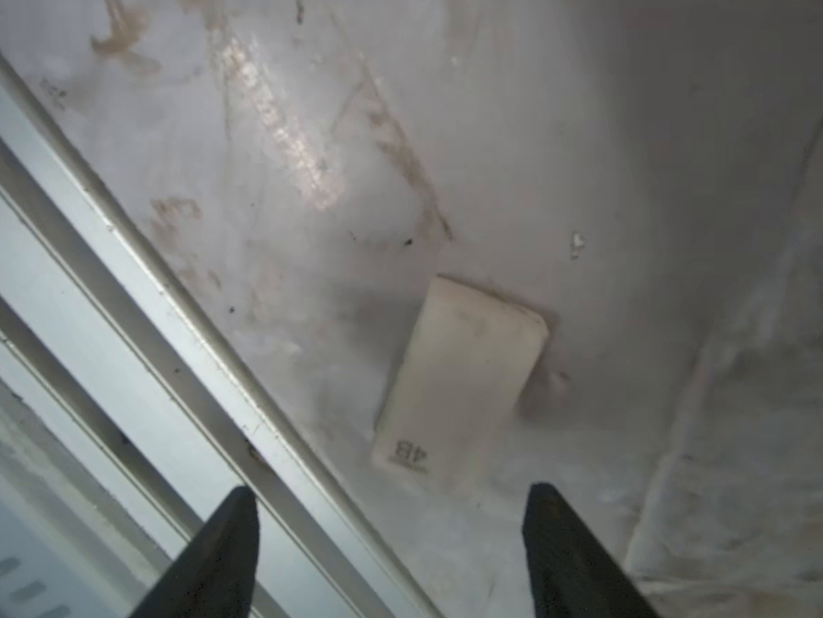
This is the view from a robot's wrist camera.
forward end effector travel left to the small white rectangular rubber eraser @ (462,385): 1.3cm
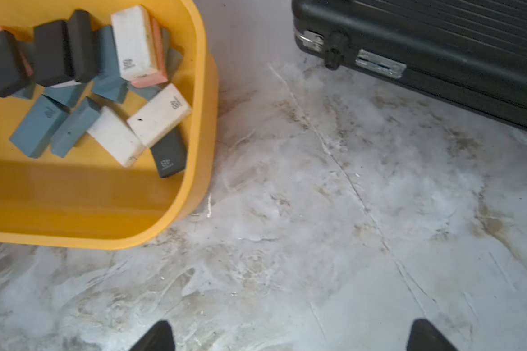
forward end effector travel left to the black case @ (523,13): 13.4cm
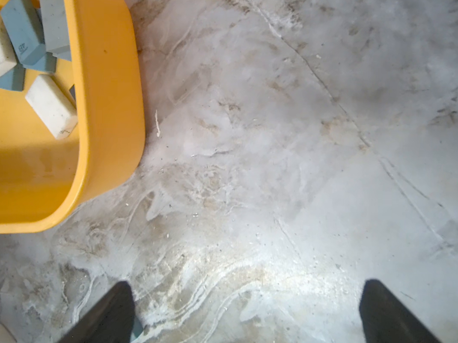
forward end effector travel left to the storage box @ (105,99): 8.9cm
